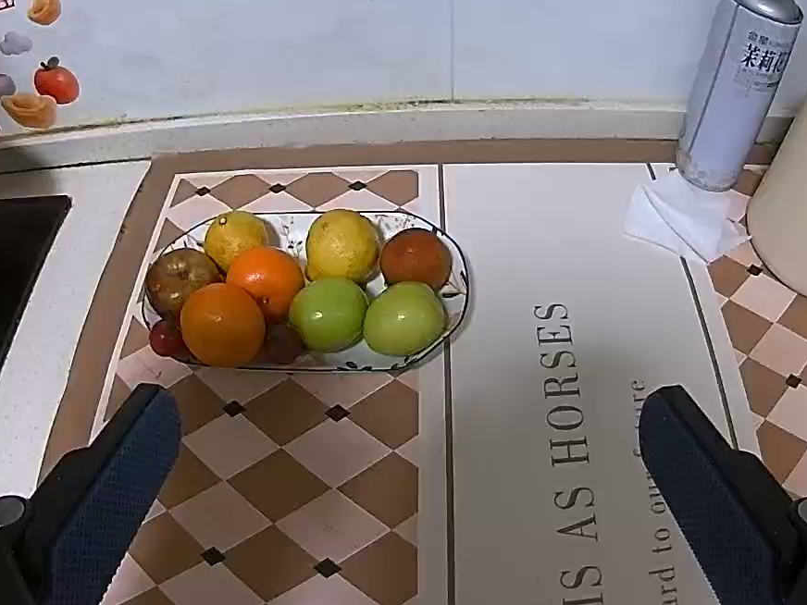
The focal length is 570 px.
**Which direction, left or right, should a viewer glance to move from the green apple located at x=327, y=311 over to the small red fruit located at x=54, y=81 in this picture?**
left

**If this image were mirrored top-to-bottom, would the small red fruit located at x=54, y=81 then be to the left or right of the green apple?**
left

